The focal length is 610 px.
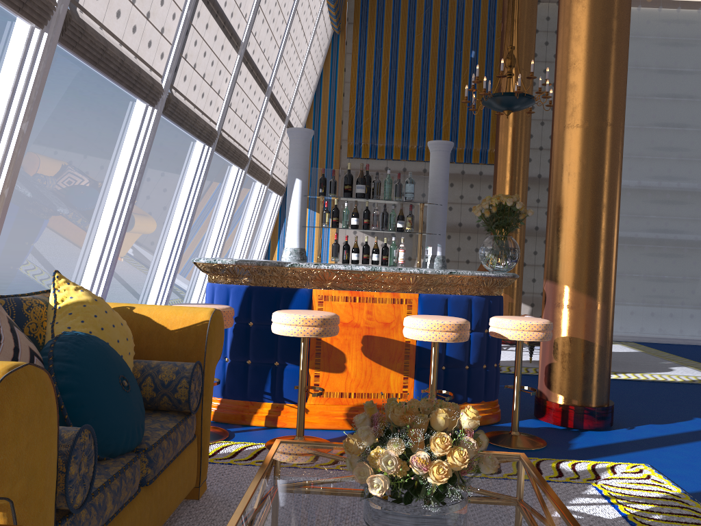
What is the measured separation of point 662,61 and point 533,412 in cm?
815

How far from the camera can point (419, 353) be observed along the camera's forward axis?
4.02m

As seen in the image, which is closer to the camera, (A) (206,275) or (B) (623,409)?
(B) (623,409)

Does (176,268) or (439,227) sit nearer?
(439,227)

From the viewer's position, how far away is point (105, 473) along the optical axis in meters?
1.79

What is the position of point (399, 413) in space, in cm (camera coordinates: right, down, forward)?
(10, 41, 172)

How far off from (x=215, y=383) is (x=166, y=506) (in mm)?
1389

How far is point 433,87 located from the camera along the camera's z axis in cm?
1035

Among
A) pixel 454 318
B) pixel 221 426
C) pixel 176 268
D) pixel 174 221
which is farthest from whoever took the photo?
pixel 174 221

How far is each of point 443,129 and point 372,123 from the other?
1220mm

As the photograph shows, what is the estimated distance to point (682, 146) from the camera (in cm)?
1027

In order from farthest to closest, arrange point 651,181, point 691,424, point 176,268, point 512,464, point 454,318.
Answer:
point 651,181 → point 176,268 → point 691,424 → point 512,464 → point 454,318

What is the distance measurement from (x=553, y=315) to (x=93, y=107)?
2312 centimetres

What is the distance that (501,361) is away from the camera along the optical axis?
7.07m

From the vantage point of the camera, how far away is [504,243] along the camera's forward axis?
13.8ft

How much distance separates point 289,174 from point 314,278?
1.58m

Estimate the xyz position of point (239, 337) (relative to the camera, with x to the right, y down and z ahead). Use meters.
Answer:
(-0.80, 0.44, 3.92)

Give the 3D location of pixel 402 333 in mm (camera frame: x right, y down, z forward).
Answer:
(254, 424, 3997)

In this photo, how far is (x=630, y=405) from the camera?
5.10 m

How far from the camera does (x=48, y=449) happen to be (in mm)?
1347

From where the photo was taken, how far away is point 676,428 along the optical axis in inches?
174

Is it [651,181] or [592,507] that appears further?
[651,181]

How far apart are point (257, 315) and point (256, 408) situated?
0.60 metres
